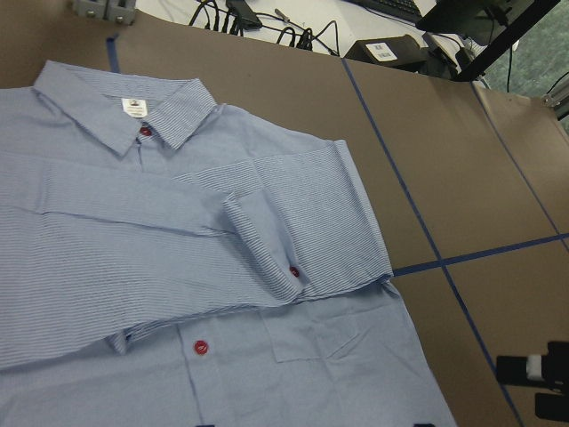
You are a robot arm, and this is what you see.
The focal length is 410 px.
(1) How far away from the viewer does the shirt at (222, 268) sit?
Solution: Around 16.3 in.
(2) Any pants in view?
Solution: No.
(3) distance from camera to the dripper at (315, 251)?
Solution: Not in the image.
